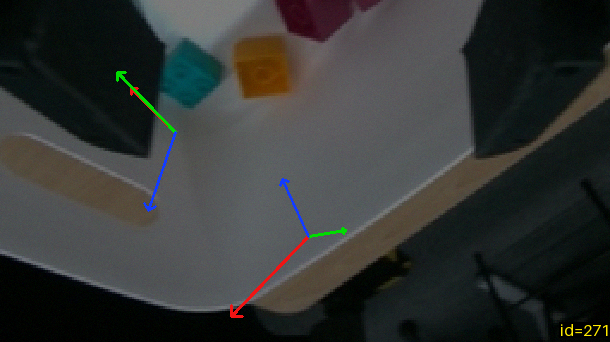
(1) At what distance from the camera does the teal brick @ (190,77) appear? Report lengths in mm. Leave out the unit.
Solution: 311
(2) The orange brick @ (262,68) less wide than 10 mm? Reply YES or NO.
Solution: NO
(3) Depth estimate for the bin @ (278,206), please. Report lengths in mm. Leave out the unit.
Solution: 273
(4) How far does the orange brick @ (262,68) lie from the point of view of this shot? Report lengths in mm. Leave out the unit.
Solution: 311
